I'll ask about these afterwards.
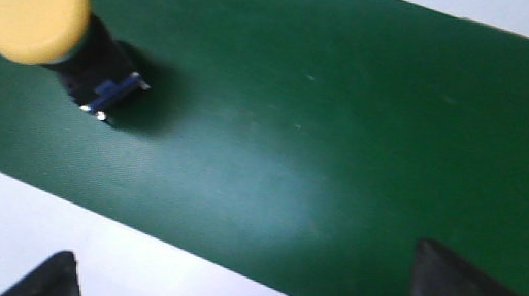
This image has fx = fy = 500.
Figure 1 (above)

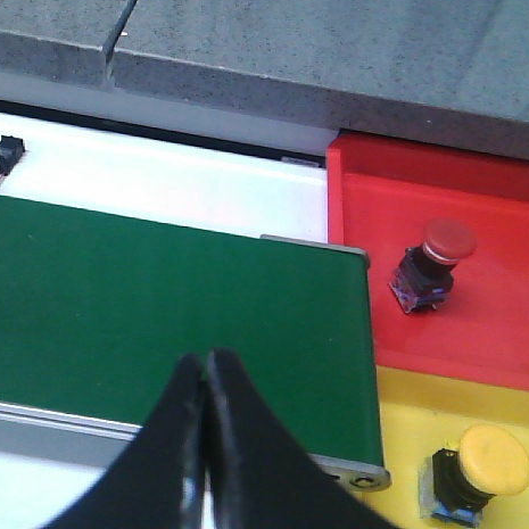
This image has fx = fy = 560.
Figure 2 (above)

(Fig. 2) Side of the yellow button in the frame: right.
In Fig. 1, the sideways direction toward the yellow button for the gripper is left.
